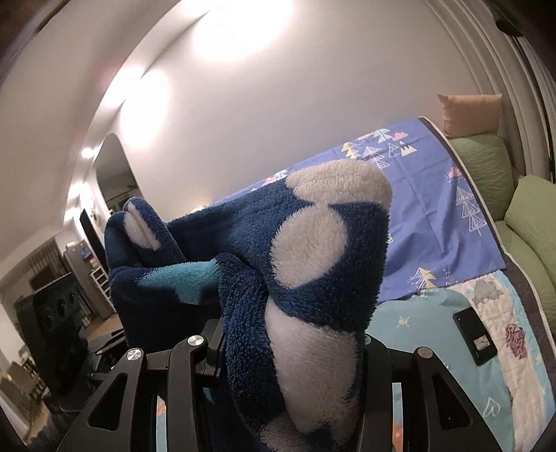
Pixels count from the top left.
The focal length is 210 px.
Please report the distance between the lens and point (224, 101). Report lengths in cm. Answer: Roughly 110.7 centimetres.
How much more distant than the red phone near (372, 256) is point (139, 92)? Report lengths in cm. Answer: Not in the image.
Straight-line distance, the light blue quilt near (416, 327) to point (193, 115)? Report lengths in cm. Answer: Roughly 165.4 centimetres.
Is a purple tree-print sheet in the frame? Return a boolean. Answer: True
